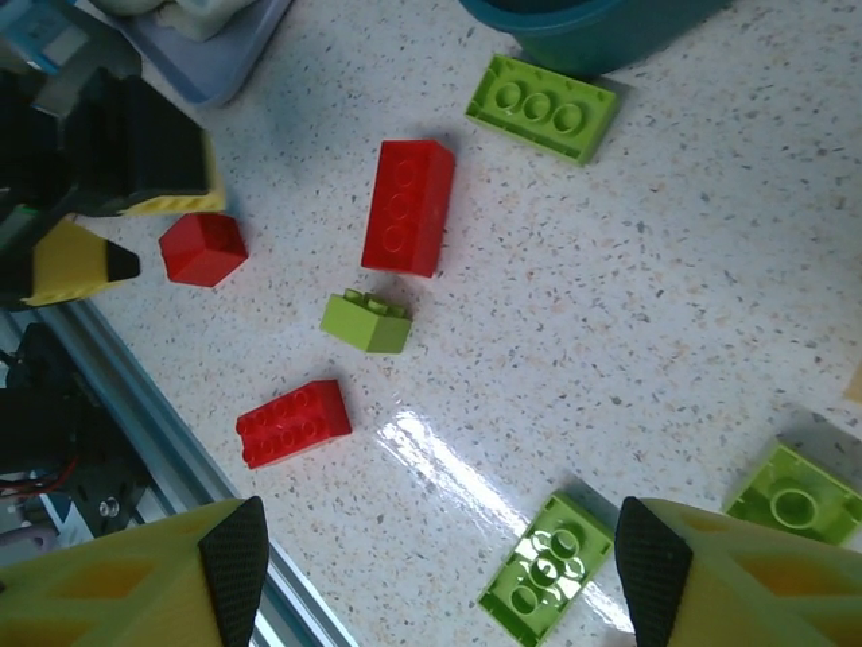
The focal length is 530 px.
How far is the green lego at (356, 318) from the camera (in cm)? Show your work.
Physical span ≈ 4.3 cm
Endpoints: (328, 306), (406, 339)
Span in the image = √((406 - 328)² + (339 - 306)²) = 85 px
Depth = focal length × physical span / span in the image = 530 × 4.3 / 85 = 26.8 cm
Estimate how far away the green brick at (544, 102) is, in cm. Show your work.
Physical span ≈ 3.1 cm
Endpoints: (527, 142), (556, 75)
Span in the image = √((556 - 527)² + (142 - 75)²) = 73 px
Depth = focal length × physical span / span in the image = 530 × 3.1 / 73 = 22.5 cm
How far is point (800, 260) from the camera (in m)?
0.20
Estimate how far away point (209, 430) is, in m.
0.34
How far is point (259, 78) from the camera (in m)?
0.34
